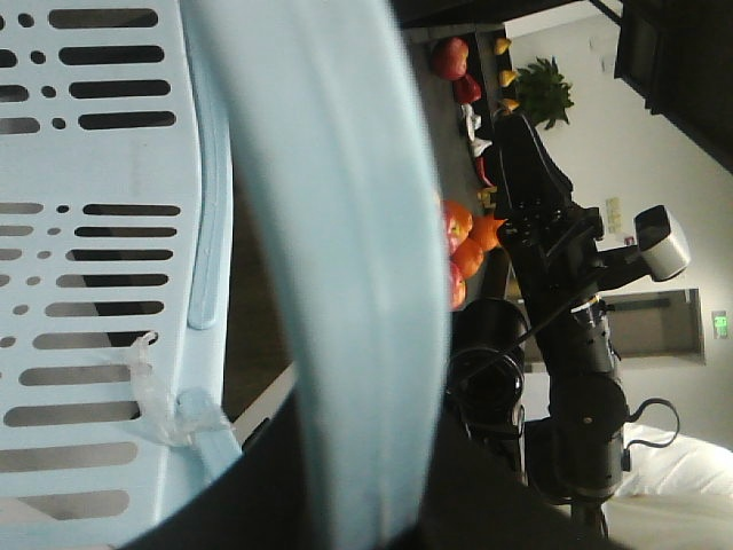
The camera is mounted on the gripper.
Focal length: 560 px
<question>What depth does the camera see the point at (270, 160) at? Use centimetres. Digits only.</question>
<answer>5.3</answer>
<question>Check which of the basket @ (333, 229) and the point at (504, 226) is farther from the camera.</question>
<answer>point at (504, 226)</answer>
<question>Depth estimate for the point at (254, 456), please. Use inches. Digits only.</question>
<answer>3.0</answer>
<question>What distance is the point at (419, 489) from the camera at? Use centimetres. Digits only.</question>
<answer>6.9</answer>
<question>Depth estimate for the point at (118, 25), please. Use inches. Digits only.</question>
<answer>11.5</answer>
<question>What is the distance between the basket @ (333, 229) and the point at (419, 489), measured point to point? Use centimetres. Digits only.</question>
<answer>3.5</answer>
